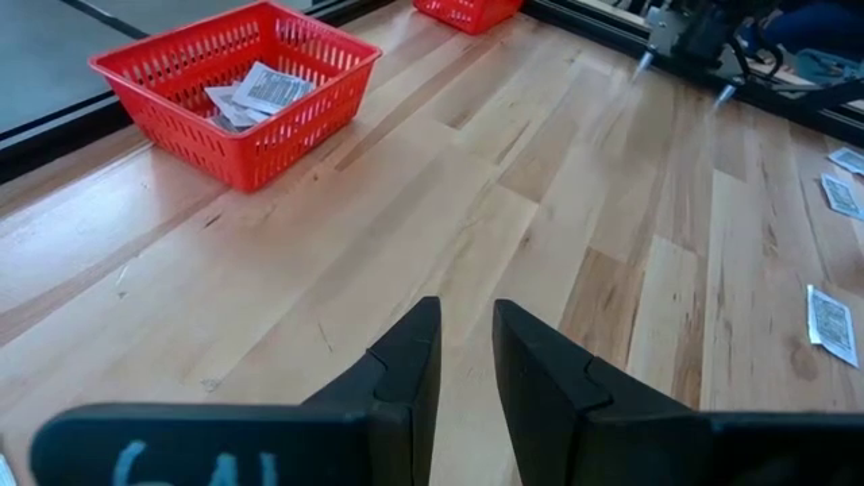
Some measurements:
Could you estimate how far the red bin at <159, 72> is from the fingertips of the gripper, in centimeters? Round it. 30 centimeters
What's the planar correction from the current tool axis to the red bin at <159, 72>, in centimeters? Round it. left by 20 centimeters; up by 7 centimeters
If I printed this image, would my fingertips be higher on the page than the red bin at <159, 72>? no
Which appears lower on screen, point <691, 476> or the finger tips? point <691, 476>
